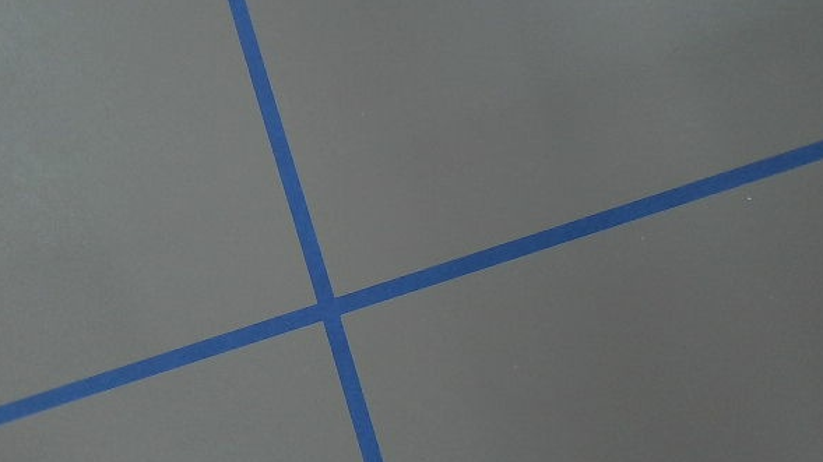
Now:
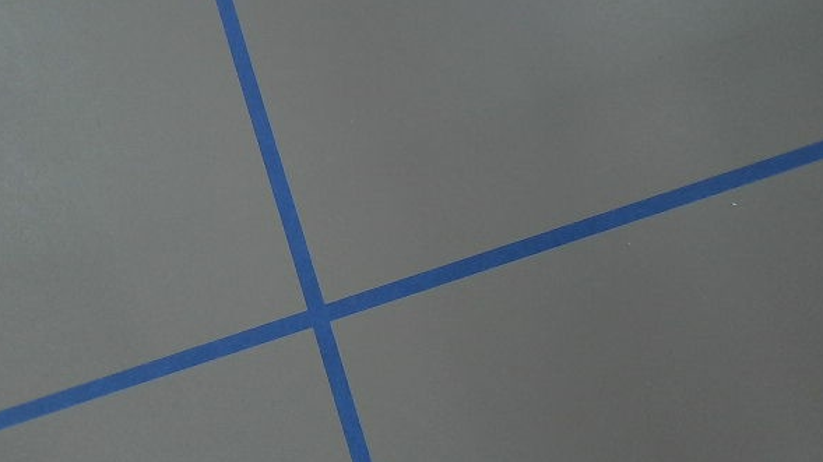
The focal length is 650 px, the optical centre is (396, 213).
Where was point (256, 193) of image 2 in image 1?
[266, 186]
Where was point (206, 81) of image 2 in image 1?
[216, 74]
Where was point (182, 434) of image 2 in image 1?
[191, 428]
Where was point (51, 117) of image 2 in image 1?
[60, 109]
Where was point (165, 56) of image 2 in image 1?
[175, 48]
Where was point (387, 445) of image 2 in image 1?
[397, 440]
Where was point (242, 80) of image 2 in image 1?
[252, 72]
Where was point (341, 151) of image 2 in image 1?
[352, 144]
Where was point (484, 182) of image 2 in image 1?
[495, 176]
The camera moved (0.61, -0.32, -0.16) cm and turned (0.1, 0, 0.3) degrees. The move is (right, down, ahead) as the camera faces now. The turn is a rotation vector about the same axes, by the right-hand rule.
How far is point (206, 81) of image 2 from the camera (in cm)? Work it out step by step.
In image 1: (216, 74)
Lens distortion: small
With the camera's turn undone = (216, 74) rotated by (-0.1, 0, -0.3) degrees = (215, 76)
Disparity in x = 215 - 206 = 9 px, too small to triangulate
Estimated depth ≈ 40.3 cm
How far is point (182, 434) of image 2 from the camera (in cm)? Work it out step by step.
In image 1: (191, 428)
Lens distortion: small
With the camera's turn undone = (191, 428) rotated by (-0.1, 0, -0.3) degrees = (192, 430)
Disparity in x = 192 - 182 = 10 px
Pixels from centre = 192 - 396 = -204 px
Depth = (focal length × move right - pixels from centre × move ahead) / disparity = (650 × 0.61 - (-204) × (-0.16)) / 10 = (396.5 - 32.64) / 10 = 363.86 / 10 = 36.4 cm
